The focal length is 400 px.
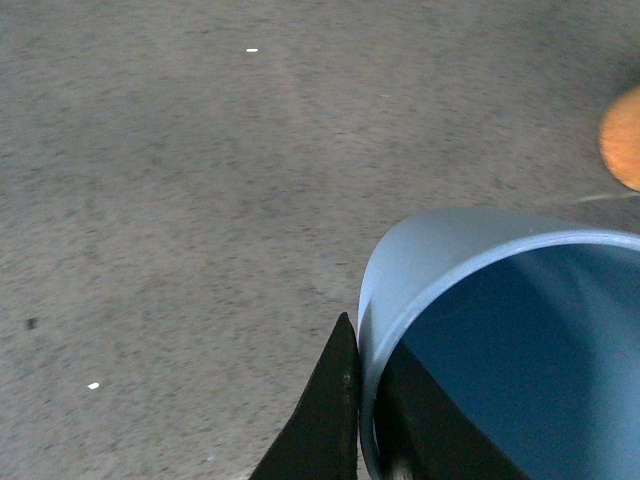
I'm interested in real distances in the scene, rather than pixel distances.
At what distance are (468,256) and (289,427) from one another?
0.042 meters

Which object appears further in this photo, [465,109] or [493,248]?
[465,109]

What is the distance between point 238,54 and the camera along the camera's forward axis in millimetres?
281

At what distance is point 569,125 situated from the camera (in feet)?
0.947

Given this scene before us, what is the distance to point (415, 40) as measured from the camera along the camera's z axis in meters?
0.288

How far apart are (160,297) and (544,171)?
286mm

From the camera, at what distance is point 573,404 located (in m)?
0.123

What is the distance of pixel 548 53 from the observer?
0.291 meters

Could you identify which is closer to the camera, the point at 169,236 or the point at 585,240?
the point at 585,240

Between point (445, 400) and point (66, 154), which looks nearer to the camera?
point (445, 400)

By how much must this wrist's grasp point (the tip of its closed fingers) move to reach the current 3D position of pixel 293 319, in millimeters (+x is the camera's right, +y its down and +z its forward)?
(-27, 29, 174)

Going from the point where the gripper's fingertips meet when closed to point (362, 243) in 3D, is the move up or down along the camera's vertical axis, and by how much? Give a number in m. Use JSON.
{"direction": "up", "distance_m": 0.023}

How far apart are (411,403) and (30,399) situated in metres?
0.298

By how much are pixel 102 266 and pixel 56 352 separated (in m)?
0.065

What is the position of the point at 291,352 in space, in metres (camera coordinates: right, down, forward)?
(-0.019, 0.073, 0.275)

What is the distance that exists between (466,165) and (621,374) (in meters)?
0.195

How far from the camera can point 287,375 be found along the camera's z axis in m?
0.274

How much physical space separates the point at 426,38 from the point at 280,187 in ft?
0.500

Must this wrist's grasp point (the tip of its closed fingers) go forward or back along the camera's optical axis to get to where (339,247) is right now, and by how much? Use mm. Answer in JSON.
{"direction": "forward", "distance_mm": 177}

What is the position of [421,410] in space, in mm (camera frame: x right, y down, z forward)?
(17, 28, 67)

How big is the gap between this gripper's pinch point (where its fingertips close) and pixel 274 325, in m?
0.181

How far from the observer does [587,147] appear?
28.8cm

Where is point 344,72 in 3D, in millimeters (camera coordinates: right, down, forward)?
(18, -124, 285)

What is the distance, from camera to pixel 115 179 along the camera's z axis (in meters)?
0.274

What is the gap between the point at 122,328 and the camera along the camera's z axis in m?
0.270
